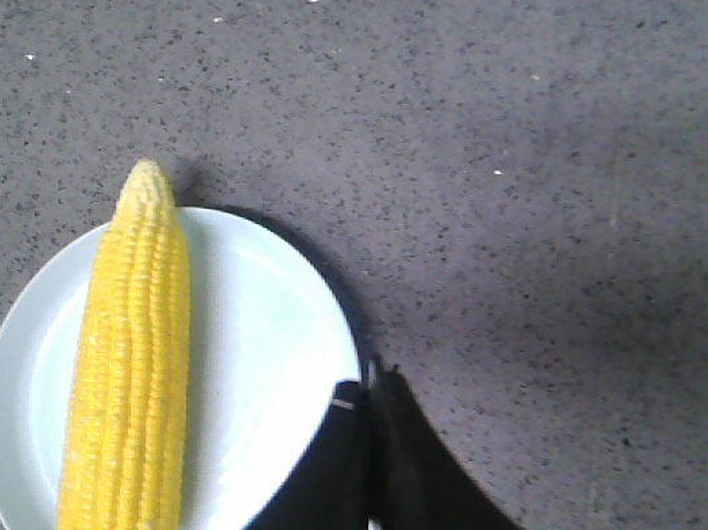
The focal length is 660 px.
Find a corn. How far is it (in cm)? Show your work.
Location: (118, 509)
Edge pixels: (76, 368), (186, 376)
Size in pixels = √((186 − 76)² + (376 − 368)²) = 110 px
Actual size ≈ 4.6 cm
Depth = focal length × actual size ÷ size in pixels = 660 × 4.6 ÷ 110 = 27.6 cm
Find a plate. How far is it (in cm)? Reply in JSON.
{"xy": [274, 349], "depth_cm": 31.0}
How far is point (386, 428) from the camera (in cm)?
9.3
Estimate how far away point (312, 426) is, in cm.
30.0
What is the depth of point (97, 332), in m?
0.282
